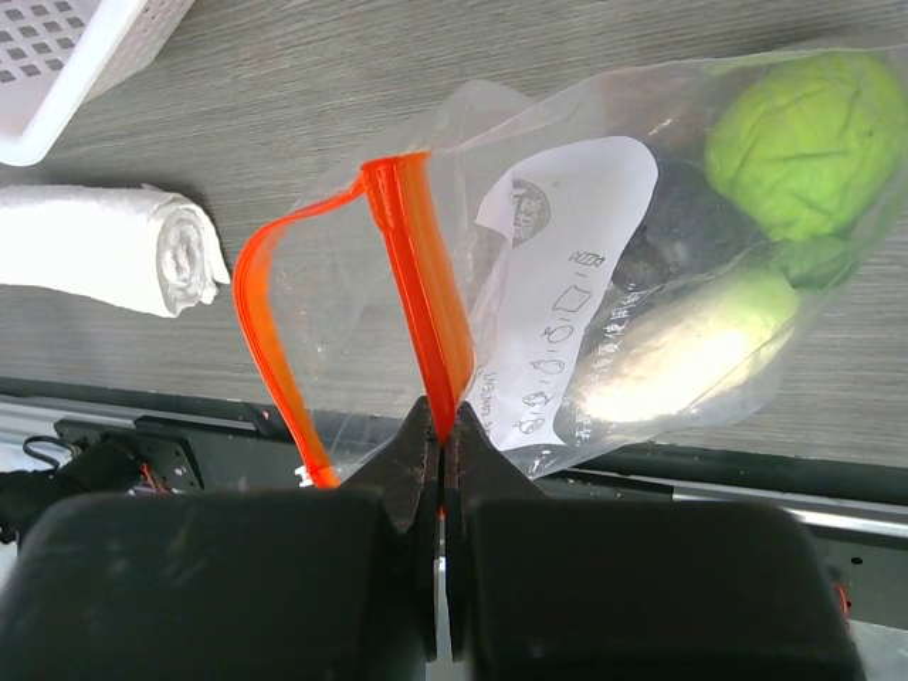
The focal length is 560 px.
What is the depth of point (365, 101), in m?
0.314
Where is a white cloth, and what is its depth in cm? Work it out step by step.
Position in the image: (136, 248)
Opposite edges: (113, 304), (115, 189)
Size in the image = sqrt((115 - 113)**2 + (304 - 189)**2) = 115 px
Real size ~ 7.9 cm
Depth = focal length * real size / size in the image = 560 * 7.9 / 115 = 38.5 cm
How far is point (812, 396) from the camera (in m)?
0.308
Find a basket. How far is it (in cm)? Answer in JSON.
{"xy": [95, 29], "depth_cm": 23.0}
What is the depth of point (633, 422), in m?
0.334
